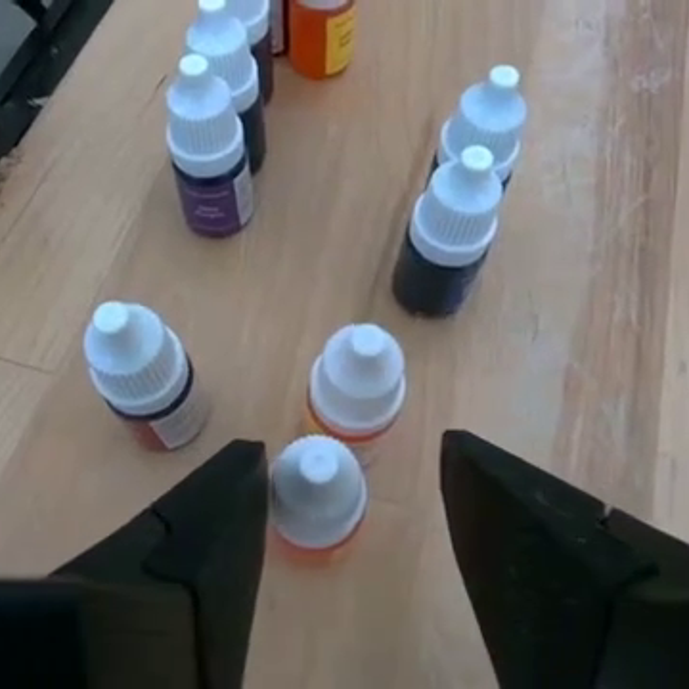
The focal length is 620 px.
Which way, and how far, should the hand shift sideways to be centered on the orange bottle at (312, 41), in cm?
Left 0.6cm.
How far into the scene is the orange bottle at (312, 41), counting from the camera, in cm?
17.8cm.
